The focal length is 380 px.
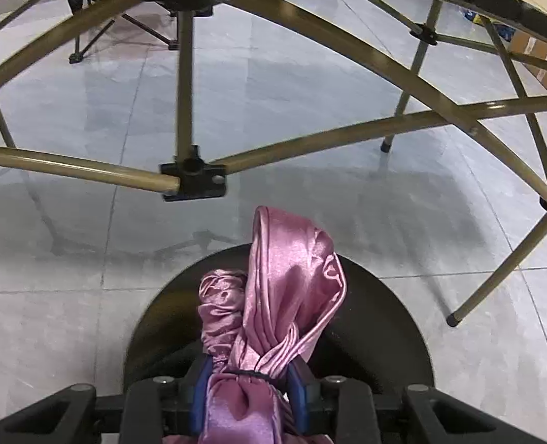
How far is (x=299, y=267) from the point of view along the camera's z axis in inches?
5.83

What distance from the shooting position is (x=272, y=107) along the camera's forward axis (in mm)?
874

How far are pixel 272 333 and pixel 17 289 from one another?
0.562 meters

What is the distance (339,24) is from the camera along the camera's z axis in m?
1.319

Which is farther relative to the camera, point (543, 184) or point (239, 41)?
point (239, 41)

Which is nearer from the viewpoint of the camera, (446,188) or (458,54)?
(446,188)

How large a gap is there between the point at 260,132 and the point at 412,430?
770 mm

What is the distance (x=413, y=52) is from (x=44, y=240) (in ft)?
4.417

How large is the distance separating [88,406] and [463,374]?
596 millimetres

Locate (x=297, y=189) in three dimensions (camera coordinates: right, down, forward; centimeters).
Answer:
(4.4, -6.2, 71.1)

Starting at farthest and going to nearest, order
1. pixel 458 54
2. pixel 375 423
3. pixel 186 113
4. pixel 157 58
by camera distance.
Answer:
1. pixel 458 54
2. pixel 157 58
3. pixel 186 113
4. pixel 375 423

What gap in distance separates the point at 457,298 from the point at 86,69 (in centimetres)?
108.5

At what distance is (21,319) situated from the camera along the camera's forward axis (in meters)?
0.478

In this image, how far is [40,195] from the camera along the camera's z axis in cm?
63.3

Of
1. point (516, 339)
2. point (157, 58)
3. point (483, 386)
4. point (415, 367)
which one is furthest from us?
point (157, 58)

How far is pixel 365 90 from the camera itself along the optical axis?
39.01 inches

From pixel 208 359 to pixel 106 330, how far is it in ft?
1.452

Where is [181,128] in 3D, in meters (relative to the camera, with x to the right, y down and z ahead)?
(-0.071, -0.075, 0.288)

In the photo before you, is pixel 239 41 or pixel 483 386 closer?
pixel 483 386

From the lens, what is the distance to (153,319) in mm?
236

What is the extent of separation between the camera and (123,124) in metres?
0.783

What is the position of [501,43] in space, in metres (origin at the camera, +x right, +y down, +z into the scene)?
(0.311, -0.253, 0.408)

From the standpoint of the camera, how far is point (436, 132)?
3.026ft
